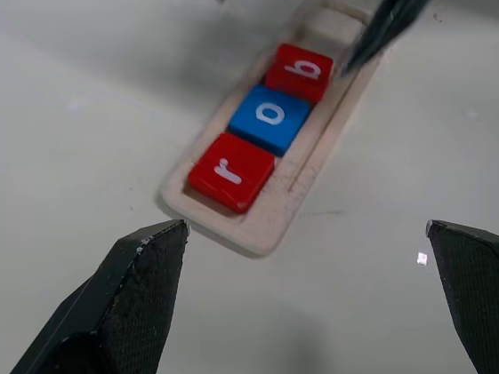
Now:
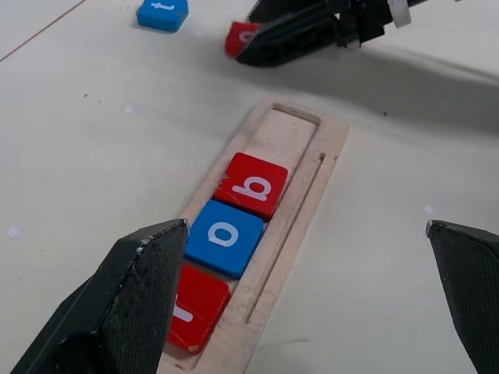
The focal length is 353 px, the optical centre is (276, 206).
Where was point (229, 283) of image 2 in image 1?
[275, 157]
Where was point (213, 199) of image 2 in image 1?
[262, 83]
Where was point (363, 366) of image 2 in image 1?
[393, 236]
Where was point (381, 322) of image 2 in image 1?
[412, 202]
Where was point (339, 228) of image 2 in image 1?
[379, 119]
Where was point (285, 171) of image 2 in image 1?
[331, 60]
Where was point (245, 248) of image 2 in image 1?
[290, 127]
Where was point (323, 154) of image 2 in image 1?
hidden
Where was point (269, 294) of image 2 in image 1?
[310, 169]
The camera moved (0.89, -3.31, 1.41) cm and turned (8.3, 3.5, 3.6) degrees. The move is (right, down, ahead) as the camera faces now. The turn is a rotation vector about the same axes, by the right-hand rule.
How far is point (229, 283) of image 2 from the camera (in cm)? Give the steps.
In image 1: (275, 157)
Lens distortion: small
Without the rotation = (275, 157) rotated by (-8.3, -3.5, -3.6) degrees = (252, 209)
Parallax in y = 209 − 283 = -74 px
Pixels from centre = 209 − 206 = 3 px
Depth = (focal length × move down − pixels from centre × move ahead) / parallax = (353 × (-3.31) − 3 × 1.41) / (-74) = (-1168.43 − 4.23) / (-74) = -1172.66 / (-74) = 15.8 cm
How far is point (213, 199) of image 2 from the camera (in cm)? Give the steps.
In image 1: (262, 83)
Lens distortion: small
Without the rotation = (262, 83) rotated by (-8.3, -3.5, -3.6) degrees = (235, 139)
Parallax in y = 139 − 199 = -60 px
Pixels from centre = 139 − 206 = -67 px
Depth = (focal length × move down − pixels from centre × move ahead) / parallax = (353 × (-3.31) − (-67) × 1.41) / (-60) = (-1168.43 − (-94.47)) / (-60) = -1073.96 / (-60) = 17.9 cm
